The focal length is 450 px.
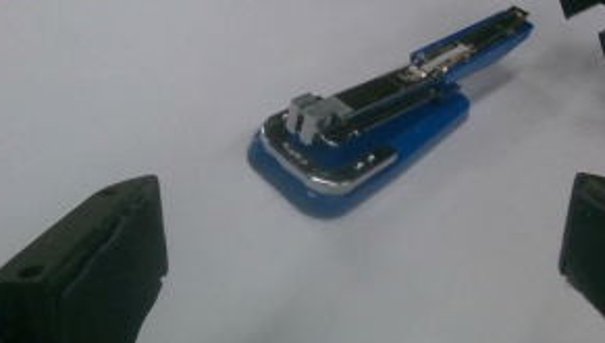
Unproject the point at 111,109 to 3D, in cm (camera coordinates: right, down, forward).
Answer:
(-9.4, -3.1, 22.3)

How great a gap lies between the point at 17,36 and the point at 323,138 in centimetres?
18.9

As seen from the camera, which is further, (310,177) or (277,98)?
(277,98)

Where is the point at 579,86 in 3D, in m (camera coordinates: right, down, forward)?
(0.201, -0.062, 0.319)

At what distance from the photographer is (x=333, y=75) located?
276 mm

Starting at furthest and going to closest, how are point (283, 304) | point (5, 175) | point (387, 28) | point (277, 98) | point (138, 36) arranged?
point (387, 28), point (138, 36), point (277, 98), point (5, 175), point (283, 304)

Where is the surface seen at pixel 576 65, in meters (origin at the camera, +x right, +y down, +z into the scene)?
(0.214, -0.083, 0.342)

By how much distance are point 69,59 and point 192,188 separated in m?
0.116

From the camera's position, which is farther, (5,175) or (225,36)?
(225,36)

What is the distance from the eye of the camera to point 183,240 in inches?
6.96

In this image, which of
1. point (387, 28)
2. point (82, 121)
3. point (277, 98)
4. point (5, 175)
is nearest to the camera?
point (5, 175)

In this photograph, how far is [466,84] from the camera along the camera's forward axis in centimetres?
29.5

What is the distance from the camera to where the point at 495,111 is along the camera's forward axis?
278mm

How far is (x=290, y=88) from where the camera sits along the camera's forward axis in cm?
26.0

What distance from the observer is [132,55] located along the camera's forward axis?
0.258 metres

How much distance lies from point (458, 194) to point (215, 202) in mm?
116

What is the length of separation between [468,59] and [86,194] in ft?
0.684

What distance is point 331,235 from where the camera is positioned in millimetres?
189

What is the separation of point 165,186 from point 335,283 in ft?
0.272

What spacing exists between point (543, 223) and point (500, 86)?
122mm

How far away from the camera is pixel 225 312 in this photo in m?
0.158

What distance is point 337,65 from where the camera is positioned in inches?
11.22

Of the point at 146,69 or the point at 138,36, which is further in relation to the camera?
the point at 138,36
